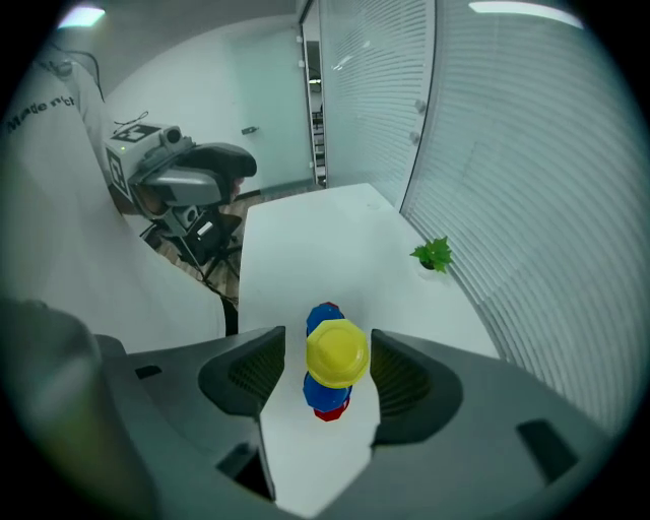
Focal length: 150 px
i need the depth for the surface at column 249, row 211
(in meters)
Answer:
About 0.632 meters.
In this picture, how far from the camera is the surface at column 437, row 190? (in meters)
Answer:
About 0.374 meters.
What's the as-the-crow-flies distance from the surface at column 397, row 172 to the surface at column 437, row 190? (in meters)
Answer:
It comes to 0.189 meters.
